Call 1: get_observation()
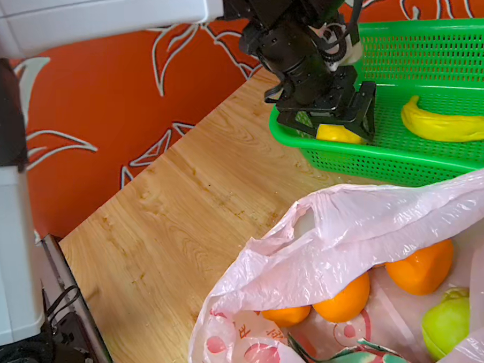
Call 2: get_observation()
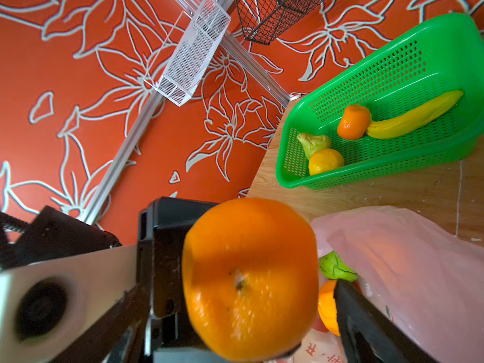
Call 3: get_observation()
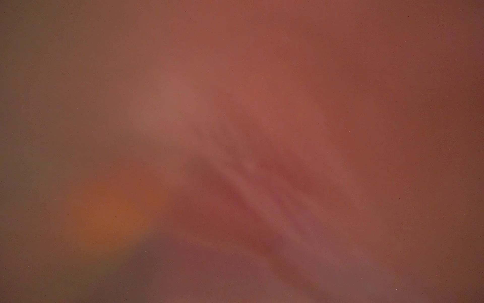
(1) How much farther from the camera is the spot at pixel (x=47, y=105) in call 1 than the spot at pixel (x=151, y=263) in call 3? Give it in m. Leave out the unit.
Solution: 0.623
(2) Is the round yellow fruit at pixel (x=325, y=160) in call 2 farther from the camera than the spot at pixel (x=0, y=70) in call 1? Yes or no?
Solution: Yes.
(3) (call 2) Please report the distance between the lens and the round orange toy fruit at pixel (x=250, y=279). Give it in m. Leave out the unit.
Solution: 0.090
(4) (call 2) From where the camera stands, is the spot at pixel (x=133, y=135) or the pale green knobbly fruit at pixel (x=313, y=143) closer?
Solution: pale green knobbly fruit at pixel (x=313, y=143)
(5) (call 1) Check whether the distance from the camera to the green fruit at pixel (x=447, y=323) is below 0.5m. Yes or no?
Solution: Yes.
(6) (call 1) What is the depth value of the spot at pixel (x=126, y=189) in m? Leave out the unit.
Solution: 0.746
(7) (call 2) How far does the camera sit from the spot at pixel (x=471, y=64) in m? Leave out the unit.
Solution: 0.280
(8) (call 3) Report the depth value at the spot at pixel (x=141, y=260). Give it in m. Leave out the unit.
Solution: 0.057
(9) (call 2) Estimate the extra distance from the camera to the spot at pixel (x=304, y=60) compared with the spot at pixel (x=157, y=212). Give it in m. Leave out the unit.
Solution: 0.508
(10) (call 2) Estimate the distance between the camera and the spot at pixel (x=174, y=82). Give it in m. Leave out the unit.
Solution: 0.514
